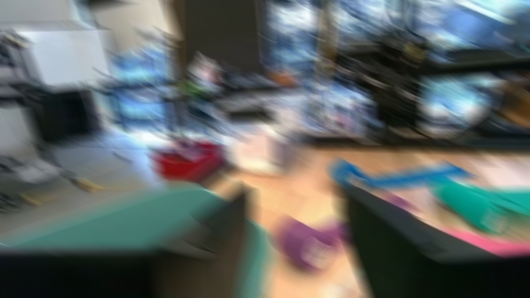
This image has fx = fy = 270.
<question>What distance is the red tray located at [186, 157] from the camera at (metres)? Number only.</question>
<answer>2.88</answer>
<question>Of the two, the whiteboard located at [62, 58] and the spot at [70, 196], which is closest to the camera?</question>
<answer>spot at [70, 196]</answer>
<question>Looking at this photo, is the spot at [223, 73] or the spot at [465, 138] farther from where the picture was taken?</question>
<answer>spot at [223, 73]</answer>
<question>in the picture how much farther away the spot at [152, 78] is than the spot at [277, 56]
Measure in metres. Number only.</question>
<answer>0.82</answer>
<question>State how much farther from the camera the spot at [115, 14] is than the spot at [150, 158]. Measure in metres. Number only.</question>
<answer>0.93</answer>
